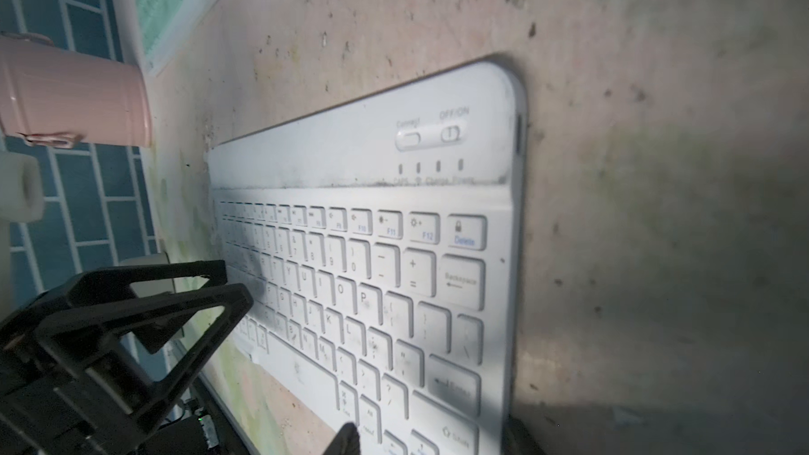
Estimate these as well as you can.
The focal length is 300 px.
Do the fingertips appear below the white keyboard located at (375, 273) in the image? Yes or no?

Yes.

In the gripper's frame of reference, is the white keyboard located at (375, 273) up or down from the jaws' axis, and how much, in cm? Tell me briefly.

Go 3.2 centimetres up.

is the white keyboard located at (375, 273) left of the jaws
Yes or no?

yes

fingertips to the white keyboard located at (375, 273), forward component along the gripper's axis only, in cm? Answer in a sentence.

The fingertips would draw level with the white keyboard located at (375, 273) after a forward move of 3.9 centimetres.

